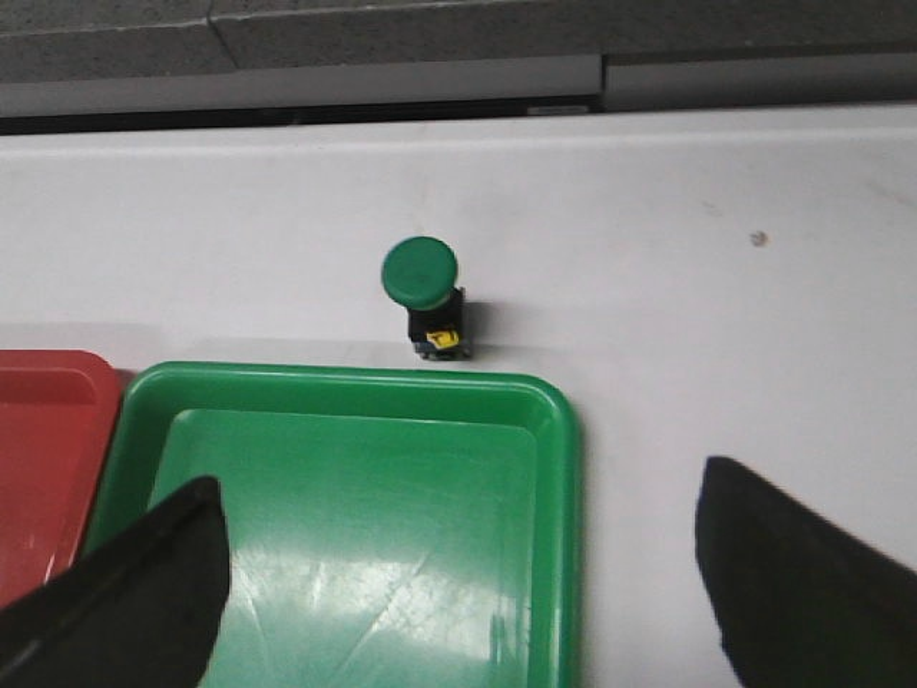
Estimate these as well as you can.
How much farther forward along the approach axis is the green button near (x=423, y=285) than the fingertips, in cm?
22.4
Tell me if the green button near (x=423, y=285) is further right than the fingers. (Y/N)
N
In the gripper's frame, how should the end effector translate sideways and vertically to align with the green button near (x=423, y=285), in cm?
left: 1.9, then down: 2.9
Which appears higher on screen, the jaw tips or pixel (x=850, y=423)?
pixel (x=850, y=423)
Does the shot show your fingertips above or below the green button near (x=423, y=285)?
below
